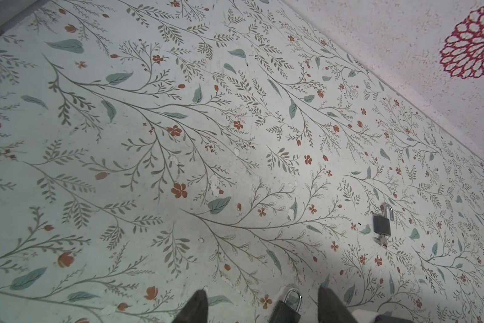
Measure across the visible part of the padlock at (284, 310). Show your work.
True size ≈ 3.5 cm
Edge pixels: (275, 306), (300, 317)
Apparent size = √((300 - 275)² + (317 - 306)²) = 27 px
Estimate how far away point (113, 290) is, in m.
0.199
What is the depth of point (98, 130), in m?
0.234
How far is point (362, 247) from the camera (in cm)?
34.0
